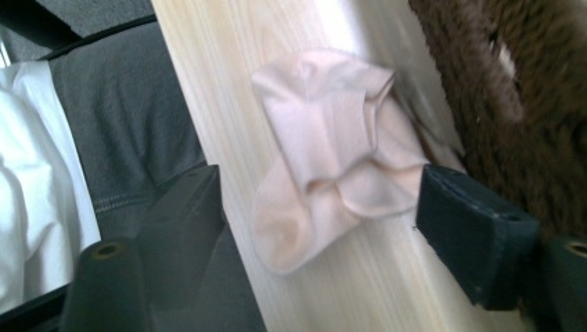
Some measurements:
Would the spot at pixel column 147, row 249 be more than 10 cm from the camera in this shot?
no
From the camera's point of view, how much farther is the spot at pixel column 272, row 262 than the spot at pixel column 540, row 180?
~9.4 cm
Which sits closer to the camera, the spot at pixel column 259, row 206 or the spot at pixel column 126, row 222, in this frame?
the spot at pixel column 259, row 206
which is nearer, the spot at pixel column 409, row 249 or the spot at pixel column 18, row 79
the spot at pixel column 409, row 249
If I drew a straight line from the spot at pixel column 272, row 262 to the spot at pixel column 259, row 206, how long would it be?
~3.8 cm
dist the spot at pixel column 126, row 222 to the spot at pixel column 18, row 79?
~18.9 cm
